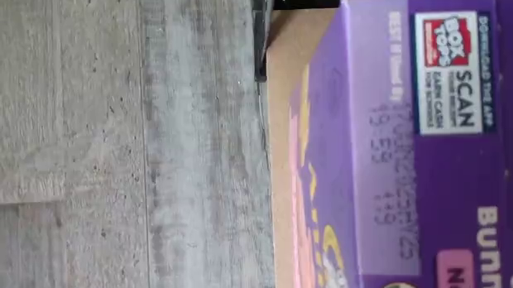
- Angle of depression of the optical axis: 86 degrees
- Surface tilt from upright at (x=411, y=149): 82 degrees
